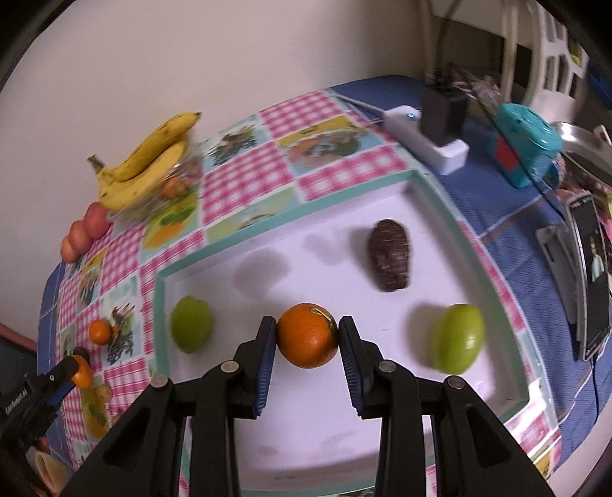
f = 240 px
Compute the depth of the point at (461, 256) in camera coordinates. (in millimeters)
=> Around 166 mm
Report the depth value at the point at (246, 430). (in millimeters)
=> Around 159 mm
the point at (355, 85) further from lens than the white tray at (344, 428)
=> Yes
Distance from camera: which is greater, the point at (289, 415) or the point at (266, 322)?
=> The point at (289, 415)
Can you tell if the point at (292, 449) is more than 80 mm away from the camera?
=> Yes
How far into the scene is the point at (305, 165), counting from the camera, in millimeters?
=> Around 260 mm
